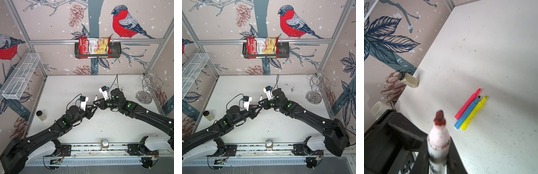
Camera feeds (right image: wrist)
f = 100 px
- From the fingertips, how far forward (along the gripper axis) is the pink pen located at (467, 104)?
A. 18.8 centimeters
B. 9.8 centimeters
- A
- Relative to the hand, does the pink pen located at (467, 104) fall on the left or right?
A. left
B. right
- B
